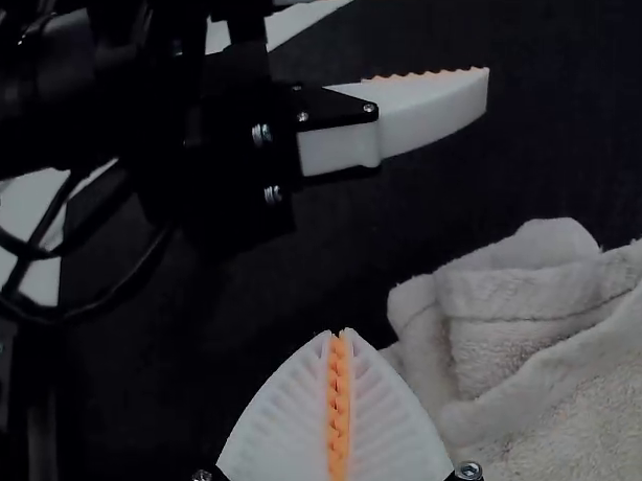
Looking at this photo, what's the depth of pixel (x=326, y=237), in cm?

28.6

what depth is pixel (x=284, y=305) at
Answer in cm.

27.7

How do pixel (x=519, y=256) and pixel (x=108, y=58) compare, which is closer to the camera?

pixel (x=108, y=58)

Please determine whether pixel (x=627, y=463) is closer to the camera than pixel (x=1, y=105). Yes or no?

Yes

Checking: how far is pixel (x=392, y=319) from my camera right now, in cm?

19.3

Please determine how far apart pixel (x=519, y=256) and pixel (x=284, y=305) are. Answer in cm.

13.2

